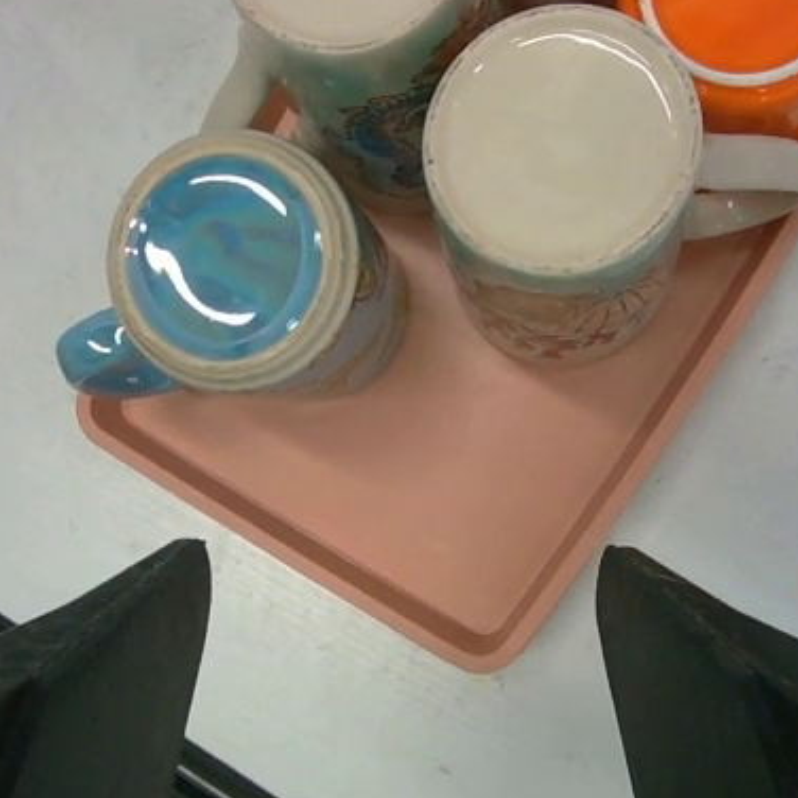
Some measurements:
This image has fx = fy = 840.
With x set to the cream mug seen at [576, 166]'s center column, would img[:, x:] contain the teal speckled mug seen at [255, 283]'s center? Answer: no
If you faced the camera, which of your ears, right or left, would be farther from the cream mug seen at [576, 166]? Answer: right
